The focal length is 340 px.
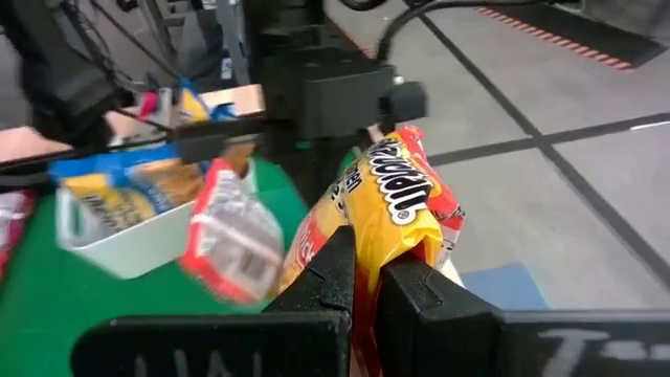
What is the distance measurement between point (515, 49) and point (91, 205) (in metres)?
2.646

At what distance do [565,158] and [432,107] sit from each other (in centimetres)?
70.5

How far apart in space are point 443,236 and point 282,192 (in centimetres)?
27.4

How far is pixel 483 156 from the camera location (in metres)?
1.653

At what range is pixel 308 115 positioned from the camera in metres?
0.183

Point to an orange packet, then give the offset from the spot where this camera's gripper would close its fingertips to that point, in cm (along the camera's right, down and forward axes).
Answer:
[403,199], offset (0.9, -1.5, -1.5)

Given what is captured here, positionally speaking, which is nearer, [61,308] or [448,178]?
[61,308]

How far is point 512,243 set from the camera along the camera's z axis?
1332 millimetres

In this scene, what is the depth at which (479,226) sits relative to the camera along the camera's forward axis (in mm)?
1393

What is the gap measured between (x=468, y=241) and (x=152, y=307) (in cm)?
123.4

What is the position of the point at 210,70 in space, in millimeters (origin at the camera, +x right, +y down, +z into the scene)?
(-752, -715, 2090)

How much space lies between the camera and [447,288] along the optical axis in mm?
67

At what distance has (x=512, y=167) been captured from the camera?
1593 millimetres

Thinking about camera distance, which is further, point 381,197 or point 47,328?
point 47,328

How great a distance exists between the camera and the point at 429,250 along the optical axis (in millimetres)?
87

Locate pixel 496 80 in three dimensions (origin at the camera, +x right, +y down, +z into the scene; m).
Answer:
(0.995, -0.653, 2.072)

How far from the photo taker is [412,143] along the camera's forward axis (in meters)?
0.127

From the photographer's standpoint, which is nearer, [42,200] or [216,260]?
[216,260]
